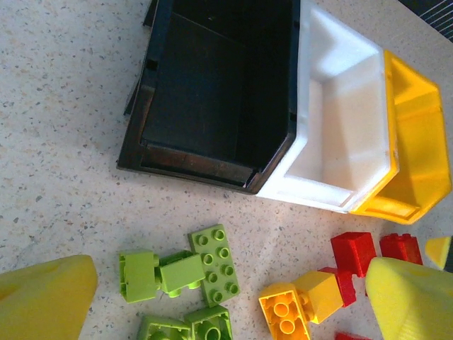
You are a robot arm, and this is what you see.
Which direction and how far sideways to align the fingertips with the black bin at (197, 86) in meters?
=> left: 0.033
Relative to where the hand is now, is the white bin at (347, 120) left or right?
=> right
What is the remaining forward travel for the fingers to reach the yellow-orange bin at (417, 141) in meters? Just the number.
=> 0.273
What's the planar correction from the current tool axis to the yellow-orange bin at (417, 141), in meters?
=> right: 0.245 / down: 0.057
